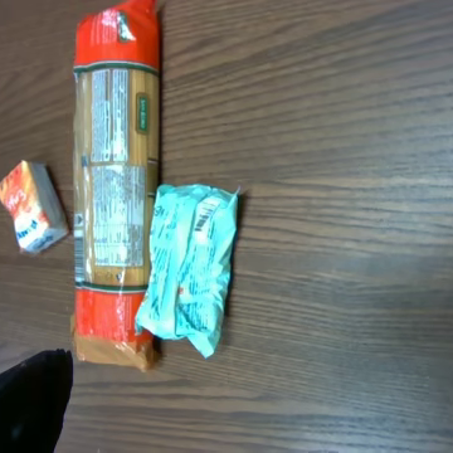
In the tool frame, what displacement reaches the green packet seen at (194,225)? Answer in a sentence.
The gripper should go 2.1 inches left, 2.3 inches down and 8.2 inches forward.

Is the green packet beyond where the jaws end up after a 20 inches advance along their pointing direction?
no

